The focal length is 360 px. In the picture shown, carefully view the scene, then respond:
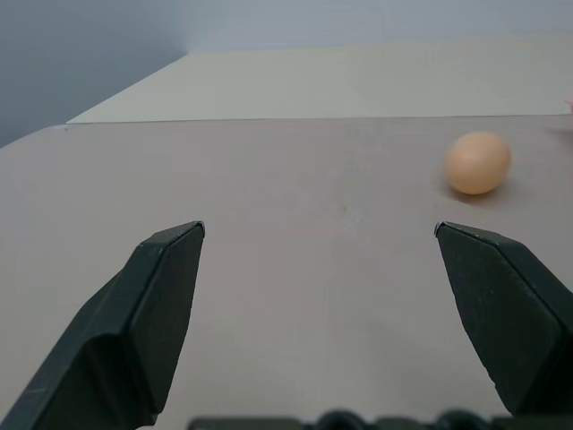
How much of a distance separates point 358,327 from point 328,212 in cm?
9.3

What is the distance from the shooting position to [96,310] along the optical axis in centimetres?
6.1

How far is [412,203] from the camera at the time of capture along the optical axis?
0.22 meters

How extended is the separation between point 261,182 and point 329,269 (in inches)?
4.07

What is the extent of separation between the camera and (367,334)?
0.13m

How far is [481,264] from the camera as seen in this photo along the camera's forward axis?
0.08m

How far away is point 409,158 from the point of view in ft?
0.87

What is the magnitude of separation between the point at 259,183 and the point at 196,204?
47 millimetres

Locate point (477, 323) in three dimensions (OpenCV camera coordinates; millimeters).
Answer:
(45, 25, 82)

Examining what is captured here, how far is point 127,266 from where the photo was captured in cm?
6.9

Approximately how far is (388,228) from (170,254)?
151mm

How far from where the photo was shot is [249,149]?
307 millimetres

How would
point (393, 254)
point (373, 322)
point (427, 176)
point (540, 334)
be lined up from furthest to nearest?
point (427, 176)
point (393, 254)
point (373, 322)
point (540, 334)

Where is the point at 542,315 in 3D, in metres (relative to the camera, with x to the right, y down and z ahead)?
(0.046, 0.018, 0.062)

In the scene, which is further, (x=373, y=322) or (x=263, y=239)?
(x=263, y=239)

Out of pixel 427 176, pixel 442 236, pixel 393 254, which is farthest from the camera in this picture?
pixel 427 176

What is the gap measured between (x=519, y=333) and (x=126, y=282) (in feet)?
0.25

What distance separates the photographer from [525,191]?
0.21 m

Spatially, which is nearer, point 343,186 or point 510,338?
point 510,338

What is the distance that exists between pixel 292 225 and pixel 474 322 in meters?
0.14

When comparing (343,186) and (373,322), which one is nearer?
(373,322)

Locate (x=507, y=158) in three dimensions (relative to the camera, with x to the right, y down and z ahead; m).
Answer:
(0.134, -0.035, 0.211)

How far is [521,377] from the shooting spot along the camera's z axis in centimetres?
6.7
